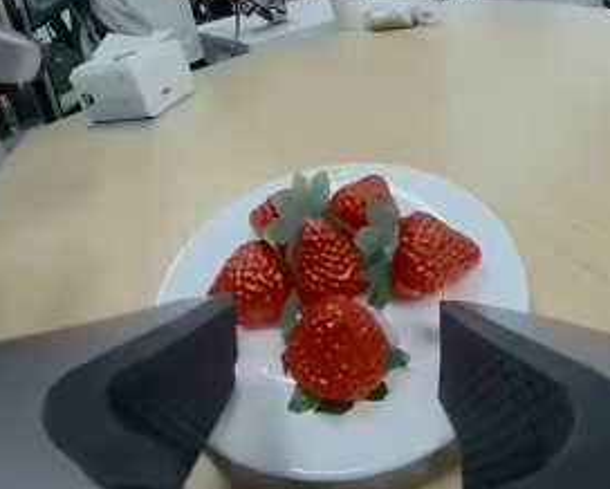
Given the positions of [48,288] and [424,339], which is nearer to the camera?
[424,339]

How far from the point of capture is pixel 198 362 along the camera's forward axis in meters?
0.09

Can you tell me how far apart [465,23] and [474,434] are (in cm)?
57.6

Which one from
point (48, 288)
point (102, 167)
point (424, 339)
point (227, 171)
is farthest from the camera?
point (102, 167)

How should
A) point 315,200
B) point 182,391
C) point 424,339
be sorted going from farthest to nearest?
point 315,200, point 424,339, point 182,391

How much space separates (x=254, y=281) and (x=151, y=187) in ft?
0.57

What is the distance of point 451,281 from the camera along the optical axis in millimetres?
121

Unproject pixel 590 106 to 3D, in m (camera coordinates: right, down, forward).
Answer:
(0.220, -0.091, 0.192)

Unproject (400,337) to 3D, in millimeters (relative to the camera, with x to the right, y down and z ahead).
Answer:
(33, 34, 121)

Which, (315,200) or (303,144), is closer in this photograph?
(315,200)

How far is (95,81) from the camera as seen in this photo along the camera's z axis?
356mm

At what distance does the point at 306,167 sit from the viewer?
0.740 ft

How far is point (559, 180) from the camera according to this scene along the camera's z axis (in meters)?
0.15

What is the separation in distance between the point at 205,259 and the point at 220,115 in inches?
8.68

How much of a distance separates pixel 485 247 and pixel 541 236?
35 millimetres

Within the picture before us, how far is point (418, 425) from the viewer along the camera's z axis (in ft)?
0.32

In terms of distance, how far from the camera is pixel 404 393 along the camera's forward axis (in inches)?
4.18

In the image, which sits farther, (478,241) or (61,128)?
(61,128)

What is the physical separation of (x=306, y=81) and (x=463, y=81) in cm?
17.8

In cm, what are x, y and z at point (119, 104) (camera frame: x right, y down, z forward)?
(-23.2, -15.8, 36.8)

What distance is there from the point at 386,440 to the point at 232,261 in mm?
79

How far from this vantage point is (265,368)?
126 mm

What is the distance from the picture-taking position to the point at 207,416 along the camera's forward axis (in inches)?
3.70
